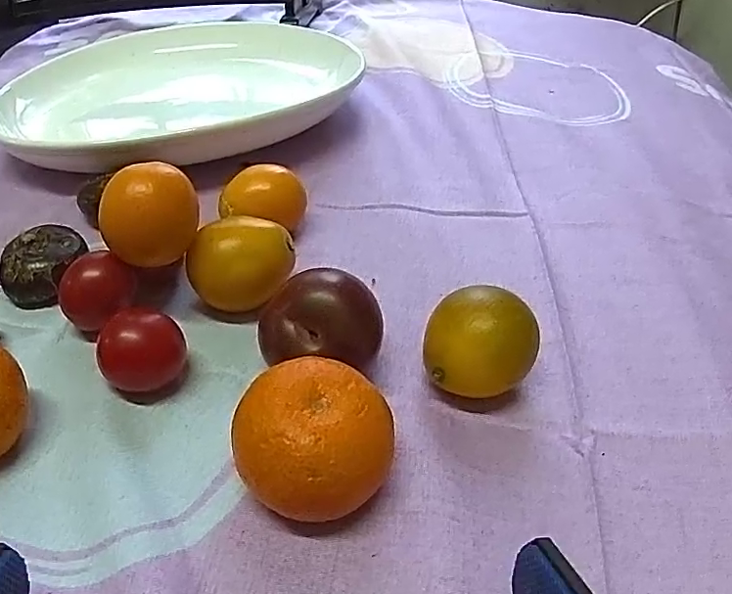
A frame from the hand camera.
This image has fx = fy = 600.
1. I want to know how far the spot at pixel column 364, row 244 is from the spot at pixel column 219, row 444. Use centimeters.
About 12.3 cm, straight-line.
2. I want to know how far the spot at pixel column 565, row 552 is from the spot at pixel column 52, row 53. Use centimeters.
About 60.4 cm, straight-line.
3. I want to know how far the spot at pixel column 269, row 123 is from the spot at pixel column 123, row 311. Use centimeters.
About 14.3 cm, straight-line.
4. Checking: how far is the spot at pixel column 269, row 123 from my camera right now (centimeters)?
Its depth is about 29.9 cm.
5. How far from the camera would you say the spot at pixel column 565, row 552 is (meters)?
Looks like 0.159 m.
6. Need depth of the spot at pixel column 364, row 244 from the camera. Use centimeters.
Looks like 27.3 cm.
